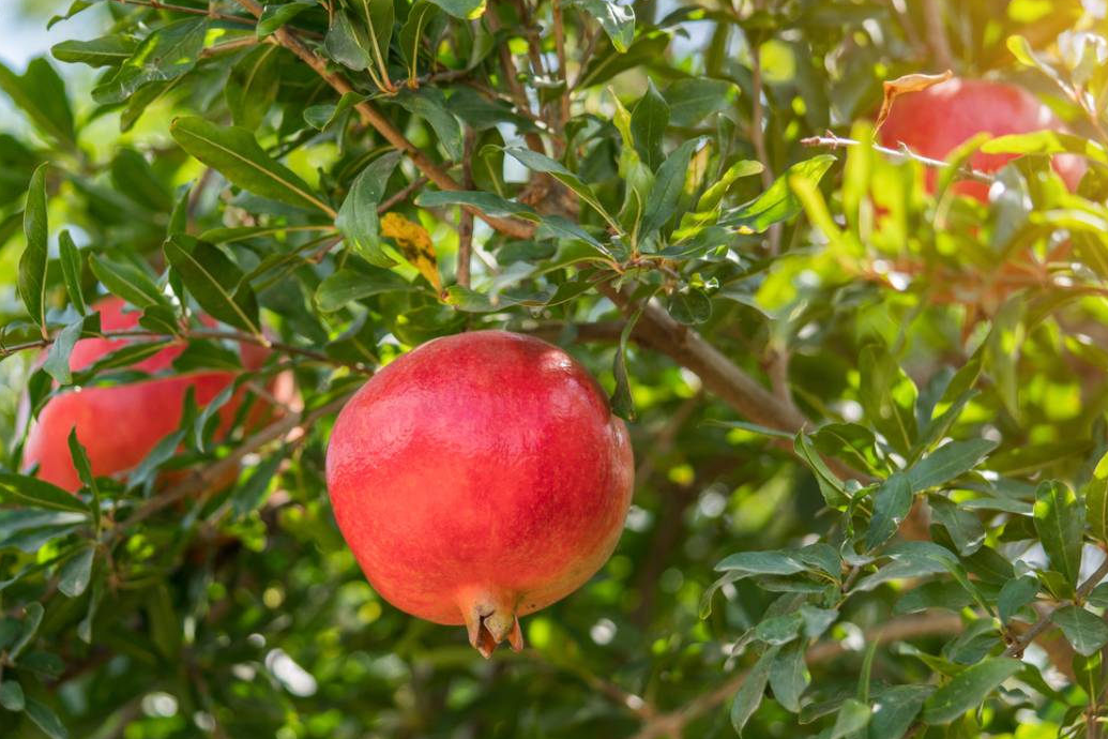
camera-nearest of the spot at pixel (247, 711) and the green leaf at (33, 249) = green leaf at (33, 249)
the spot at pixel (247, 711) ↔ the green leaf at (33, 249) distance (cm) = 28.8
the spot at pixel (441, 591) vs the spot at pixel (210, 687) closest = spot at pixel (441, 591)
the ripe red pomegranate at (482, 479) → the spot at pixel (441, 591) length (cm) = 4.1
